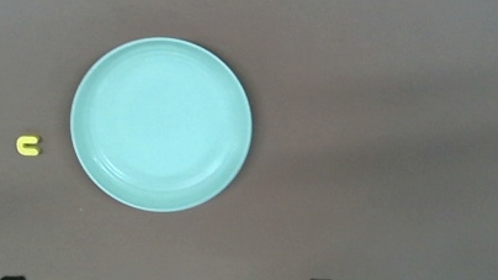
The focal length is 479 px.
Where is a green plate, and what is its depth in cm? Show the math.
Pixel: (160, 123)
Edges: (71, 124), (253, 124)
Size in pixels = 253 - 71 = 182 px
Physical size ~ 20.1 cm
Distance = focal length * physical size / size in pixels = 479 * 20.1 / 182 = 52.9 cm
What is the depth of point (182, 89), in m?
0.536
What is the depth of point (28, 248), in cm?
59.1
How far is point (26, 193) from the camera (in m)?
0.572
